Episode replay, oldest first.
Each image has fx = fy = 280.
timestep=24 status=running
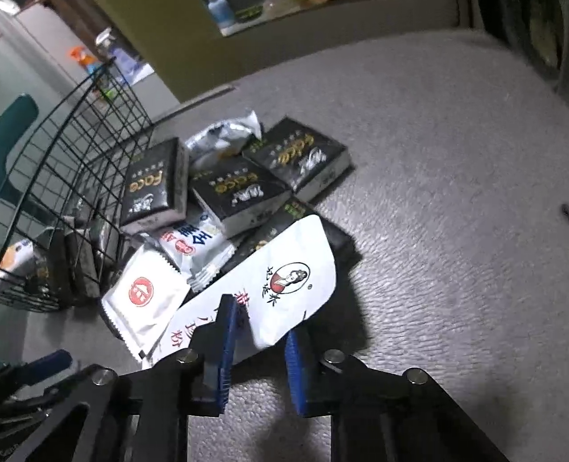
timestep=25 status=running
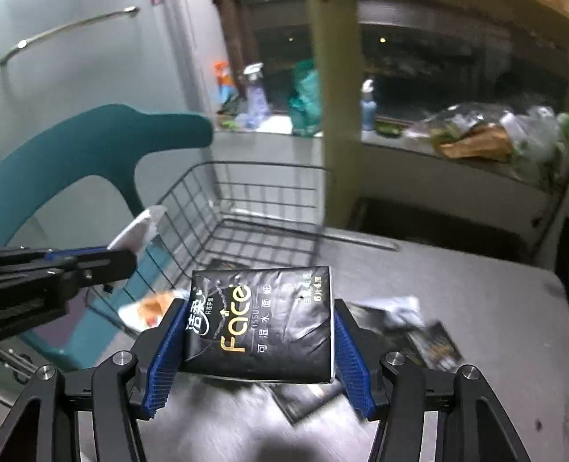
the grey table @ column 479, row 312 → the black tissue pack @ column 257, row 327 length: 31.1 cm
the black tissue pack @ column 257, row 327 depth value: 10.4 cm
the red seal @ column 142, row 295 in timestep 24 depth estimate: 15.8 cm
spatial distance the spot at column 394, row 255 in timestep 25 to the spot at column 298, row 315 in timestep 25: 28.6 cm
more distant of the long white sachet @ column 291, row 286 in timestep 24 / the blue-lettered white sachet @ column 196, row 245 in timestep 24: the blue-lettered white sachet
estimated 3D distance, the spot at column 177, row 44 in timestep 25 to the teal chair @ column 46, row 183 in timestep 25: 68.2 cm
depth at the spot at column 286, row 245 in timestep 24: 12.7 cm
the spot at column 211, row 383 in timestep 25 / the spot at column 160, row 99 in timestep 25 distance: 82.3 cm
